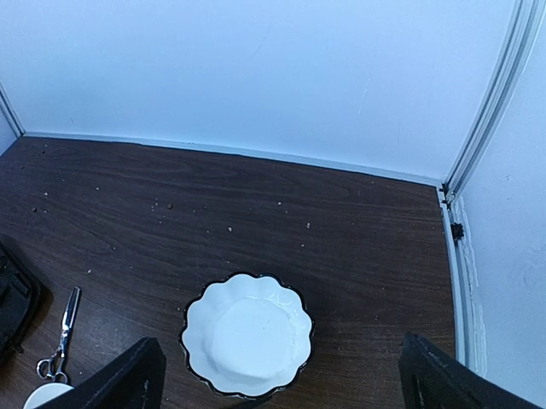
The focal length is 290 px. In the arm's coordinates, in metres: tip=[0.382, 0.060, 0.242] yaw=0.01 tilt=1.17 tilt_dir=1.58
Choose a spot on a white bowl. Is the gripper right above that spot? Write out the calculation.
White bowl: at (247, 331)
Where the gripper would land: (281, 401)
Gap right in the image ≈ -0.037 m
Gap up in the image ≈ 0.080 m
Image right, in the arm's axes = (cos(yaw), sin(yaw)) = (cos(0.01), sin(0.01)) = (1.000, 0.010)
Image up, in the arm's axes = (-sin(yaw), cos(yaw)) = (-0.010, 1.000)
Move = gap right × image right + gap up × image up = -0.037 × (1.000, 0.010) + 0.080 × (-0.010, 1.000) = (-0.038, 0.080) m
New position = tip + move = (0.382, 0.060) + (-0.038, 0.080) = (0.344, 0.140) m
Distance to move = √((-0.038)² + 0.080²) = 0.089 m
Lined up (within 0.02 m)? 0.089 ≥ 0.02, so no
